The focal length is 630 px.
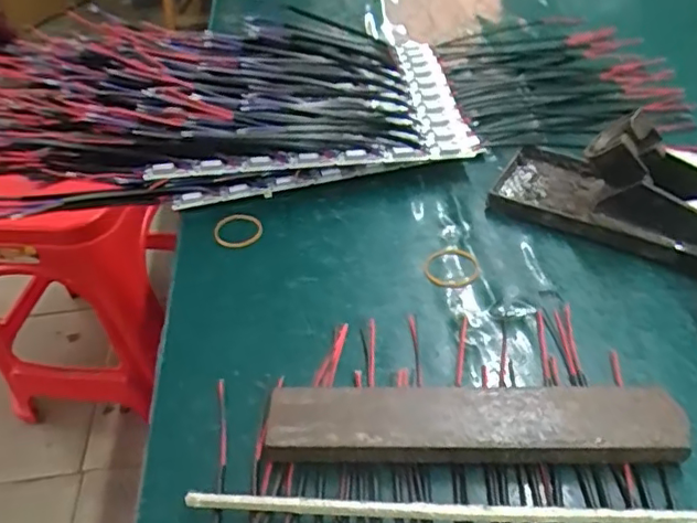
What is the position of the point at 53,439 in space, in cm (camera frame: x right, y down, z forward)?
(-51.8, 31.3, 111.0)

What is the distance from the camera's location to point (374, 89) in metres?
0.527

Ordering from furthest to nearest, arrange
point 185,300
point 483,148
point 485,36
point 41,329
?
point 41,329, point 485,36, point 483,148, point 185,300

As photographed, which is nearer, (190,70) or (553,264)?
(553,264)

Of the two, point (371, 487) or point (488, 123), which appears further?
point (488, 123)

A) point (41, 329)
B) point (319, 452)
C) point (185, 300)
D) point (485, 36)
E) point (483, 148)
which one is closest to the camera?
point (319, 452)

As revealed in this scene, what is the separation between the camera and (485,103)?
0.531 m

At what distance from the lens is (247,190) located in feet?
1.549

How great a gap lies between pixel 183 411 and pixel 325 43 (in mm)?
354

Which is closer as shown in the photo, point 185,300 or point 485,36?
point 185,300

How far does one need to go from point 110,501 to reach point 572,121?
89.7 cm

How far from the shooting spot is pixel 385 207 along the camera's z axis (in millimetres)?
464

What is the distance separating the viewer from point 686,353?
1.149 feet

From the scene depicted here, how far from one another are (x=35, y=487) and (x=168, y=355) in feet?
2.822

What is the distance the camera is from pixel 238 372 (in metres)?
0.359

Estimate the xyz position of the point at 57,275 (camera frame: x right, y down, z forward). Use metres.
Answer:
(-0.422, 0.020, 0.918)

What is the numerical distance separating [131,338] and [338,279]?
675 mm

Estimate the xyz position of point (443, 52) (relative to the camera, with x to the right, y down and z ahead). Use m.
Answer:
(0.089, -0.195, 0.590)

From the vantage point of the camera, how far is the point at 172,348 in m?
0.371

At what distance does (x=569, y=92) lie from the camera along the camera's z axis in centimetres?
55.4

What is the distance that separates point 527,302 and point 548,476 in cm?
11.2

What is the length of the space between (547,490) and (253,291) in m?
0.206

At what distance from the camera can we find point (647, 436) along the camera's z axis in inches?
11.74
